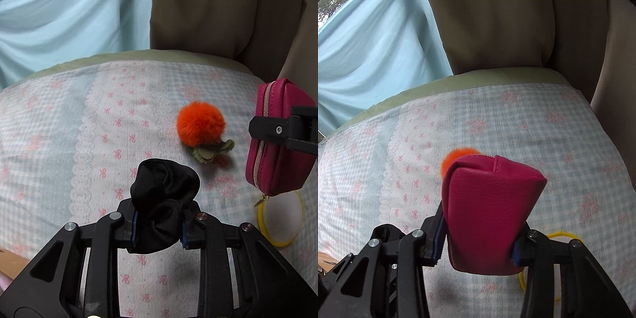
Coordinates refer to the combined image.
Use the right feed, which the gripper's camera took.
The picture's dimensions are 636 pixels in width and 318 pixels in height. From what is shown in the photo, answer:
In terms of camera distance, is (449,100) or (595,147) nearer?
(595,147)

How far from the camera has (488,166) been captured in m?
0.081

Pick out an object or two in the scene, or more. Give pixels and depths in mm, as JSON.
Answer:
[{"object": "pink pouch", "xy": [488, 208], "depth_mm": 79}]

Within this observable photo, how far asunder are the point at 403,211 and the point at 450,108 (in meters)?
0.256

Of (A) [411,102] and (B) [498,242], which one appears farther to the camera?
(A) [411,102]

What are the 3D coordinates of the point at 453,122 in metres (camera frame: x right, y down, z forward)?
(-0.053, -0.083, 0.326)

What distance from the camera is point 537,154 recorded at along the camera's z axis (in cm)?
24.9

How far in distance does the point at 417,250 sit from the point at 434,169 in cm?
21.8

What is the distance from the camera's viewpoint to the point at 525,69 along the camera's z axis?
0.401 meters

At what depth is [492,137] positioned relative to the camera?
284mm

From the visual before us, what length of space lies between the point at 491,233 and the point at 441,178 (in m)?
0.194

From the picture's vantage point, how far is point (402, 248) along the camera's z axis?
0.061 meters

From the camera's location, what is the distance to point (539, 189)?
75 mm

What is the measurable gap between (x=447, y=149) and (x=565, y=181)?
225 millimetres

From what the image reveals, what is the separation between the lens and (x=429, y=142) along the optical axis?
31.0 cm

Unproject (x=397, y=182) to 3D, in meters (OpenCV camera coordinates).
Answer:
(-0.166, 0.047, 0.278)

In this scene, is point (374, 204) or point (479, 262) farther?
point (374, 204)

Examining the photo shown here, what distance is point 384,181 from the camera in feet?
0.944
